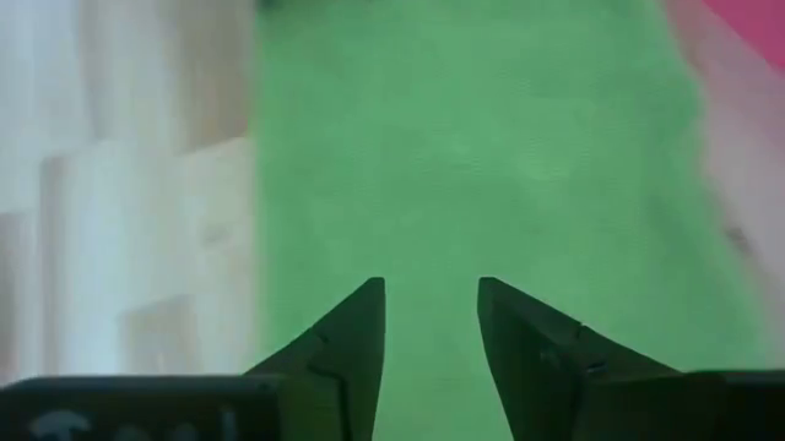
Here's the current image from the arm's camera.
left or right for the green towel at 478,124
Right, no doubt.

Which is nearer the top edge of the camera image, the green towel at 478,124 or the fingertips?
The green towel at 478,124 is nearer the top of the camera image than the fingertips.

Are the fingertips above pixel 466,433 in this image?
Yes.

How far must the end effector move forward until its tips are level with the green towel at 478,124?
10.1 centimetres or so.

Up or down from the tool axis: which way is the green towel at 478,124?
It's up.

